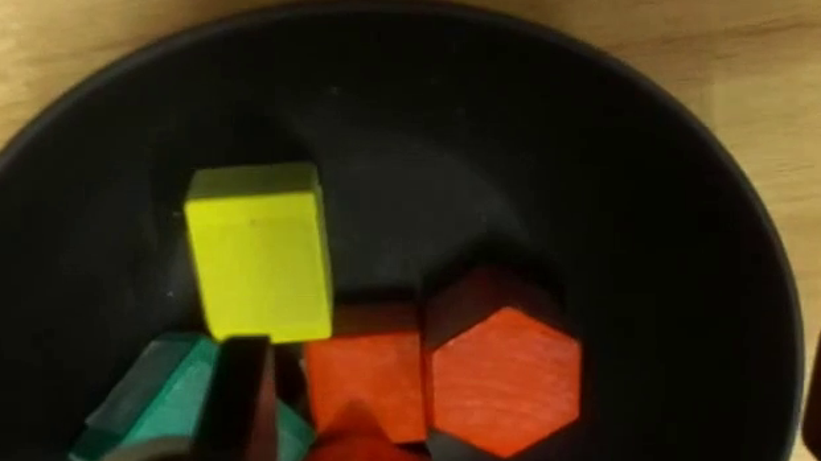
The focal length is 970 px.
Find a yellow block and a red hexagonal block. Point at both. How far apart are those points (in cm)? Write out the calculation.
Yellow block: pixel (251, 205), depth ~ 20.0 cm
Red hexagonal block: pixel (504, 357), depth ~ 21.9 cm
Difference across the image ~ 6.2 cm
Depth difference = 21.9 - 20.0 = 1.9 cm
Total distance = sqrt(difference across the image**2 + depth difference**2) = sqrt(6.2**2 + 1.9**2) = 6.5 cm
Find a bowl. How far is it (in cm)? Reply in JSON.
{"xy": [510, 155], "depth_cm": 21.9}
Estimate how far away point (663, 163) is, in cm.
19.2
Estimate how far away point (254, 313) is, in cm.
21.2
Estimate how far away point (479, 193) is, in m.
0.225
